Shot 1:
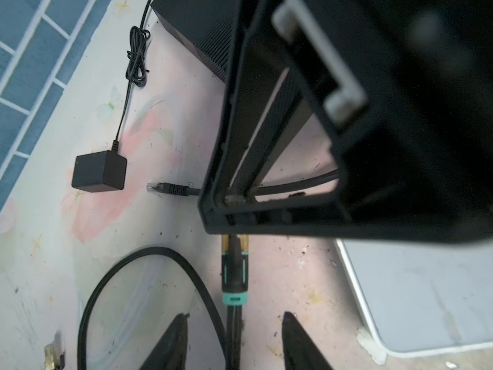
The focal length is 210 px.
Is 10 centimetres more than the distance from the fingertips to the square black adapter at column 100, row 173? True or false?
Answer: False
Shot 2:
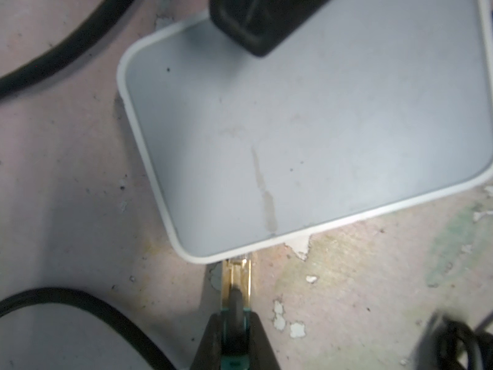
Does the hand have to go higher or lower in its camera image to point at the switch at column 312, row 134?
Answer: up
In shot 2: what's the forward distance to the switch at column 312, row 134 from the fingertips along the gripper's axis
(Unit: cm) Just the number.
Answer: 1.3
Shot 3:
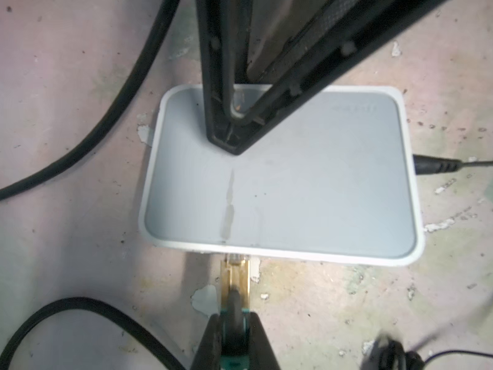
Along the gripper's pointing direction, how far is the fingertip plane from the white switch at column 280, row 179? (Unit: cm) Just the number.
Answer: 2.8
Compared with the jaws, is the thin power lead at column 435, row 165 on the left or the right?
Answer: right
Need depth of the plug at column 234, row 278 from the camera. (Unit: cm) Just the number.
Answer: 9.2
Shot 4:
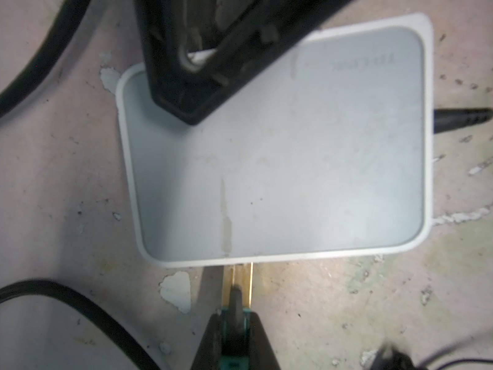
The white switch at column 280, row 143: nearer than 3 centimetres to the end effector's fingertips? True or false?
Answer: False
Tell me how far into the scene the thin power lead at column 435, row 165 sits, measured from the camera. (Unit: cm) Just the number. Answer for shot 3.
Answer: 10.5
